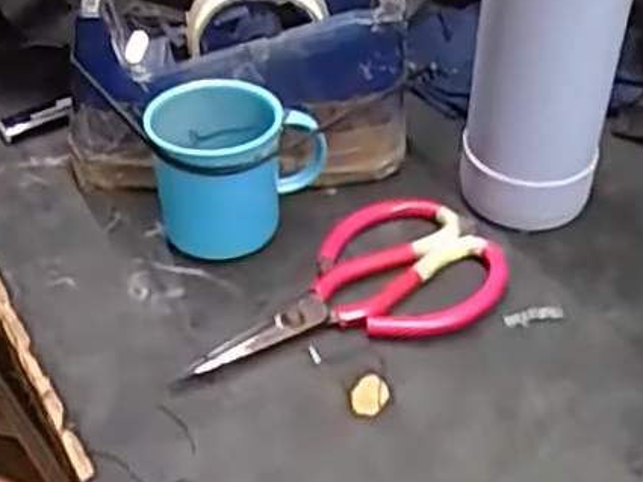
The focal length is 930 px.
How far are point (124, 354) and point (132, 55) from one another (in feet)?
0.625

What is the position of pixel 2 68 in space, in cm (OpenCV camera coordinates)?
(-23.2, -12.5, 65.3)

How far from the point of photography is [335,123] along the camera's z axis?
0.551m

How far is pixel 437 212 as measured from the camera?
1.825ft

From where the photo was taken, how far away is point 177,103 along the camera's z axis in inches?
20.91

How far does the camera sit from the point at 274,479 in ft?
1.477

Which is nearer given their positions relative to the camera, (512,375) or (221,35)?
(512,375)

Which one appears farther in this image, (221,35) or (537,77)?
(221,35)

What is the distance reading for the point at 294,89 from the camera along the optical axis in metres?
0.539

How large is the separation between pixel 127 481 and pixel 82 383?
0.206 ft

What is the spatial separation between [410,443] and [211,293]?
139mm

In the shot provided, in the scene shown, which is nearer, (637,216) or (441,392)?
(441,392)

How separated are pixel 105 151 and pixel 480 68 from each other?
230 millimetres

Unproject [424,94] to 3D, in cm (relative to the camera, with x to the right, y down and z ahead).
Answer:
(6.9, -10.1, 64.4)

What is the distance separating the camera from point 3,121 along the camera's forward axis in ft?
2.037

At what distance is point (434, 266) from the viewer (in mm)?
535

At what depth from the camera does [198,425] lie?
466 millimetres

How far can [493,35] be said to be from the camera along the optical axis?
502 millimetres

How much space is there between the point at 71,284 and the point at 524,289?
0.253 m

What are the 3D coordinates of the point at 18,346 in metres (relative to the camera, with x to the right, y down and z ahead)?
(-0.165, 0.058, 0.500)

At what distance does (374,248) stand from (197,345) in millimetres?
117
